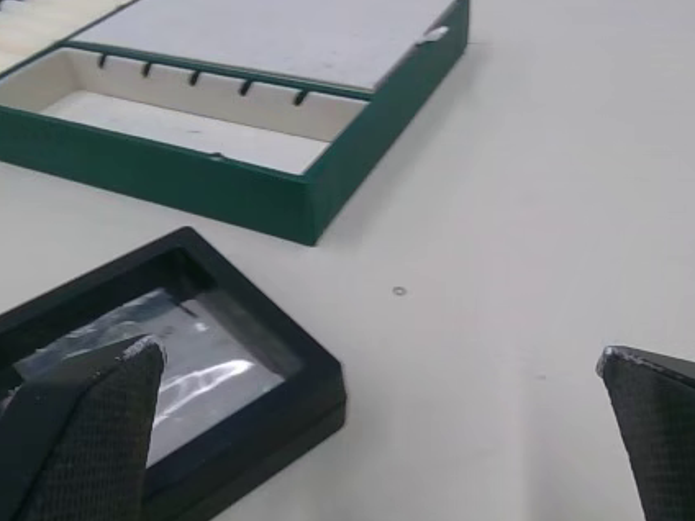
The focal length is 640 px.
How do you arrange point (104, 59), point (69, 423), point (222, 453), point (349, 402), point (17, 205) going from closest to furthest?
1. point (69, 423)
2. point (222, 453)
3. point (349, 402)
4. point (17, 205)
5. point (104, 59)

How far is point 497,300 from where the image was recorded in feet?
0.583

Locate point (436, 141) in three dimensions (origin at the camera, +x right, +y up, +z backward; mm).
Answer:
(33, 43, -242)

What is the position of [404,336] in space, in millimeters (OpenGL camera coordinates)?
(15, -20, -169)

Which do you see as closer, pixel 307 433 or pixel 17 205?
pixel 307 433

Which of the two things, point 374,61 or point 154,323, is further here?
point 374,61

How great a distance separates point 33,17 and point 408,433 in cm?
26.6

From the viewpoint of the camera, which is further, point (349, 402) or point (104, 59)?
point (104, 59)

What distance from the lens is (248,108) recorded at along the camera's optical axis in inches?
9.65

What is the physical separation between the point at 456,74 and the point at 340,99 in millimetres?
79

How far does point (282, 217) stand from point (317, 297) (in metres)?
0.030

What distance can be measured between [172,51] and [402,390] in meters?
0.174

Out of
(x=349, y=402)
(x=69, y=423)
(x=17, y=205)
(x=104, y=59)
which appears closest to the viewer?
(x=69, y=423)

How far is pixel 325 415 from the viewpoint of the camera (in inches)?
5.45

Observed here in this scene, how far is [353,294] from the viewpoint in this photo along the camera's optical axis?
0.597ft

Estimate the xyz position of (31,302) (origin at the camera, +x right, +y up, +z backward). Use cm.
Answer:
(-7.7, -1.0, -15.5)

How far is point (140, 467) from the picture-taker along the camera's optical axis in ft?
0.295

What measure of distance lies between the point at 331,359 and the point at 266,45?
0.161 meters

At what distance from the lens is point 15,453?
0.062m

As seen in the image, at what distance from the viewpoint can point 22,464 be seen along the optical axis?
6.1 centimetres

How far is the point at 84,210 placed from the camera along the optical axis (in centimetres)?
21.7

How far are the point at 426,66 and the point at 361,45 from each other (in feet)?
0.088

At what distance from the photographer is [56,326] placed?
15.6cm
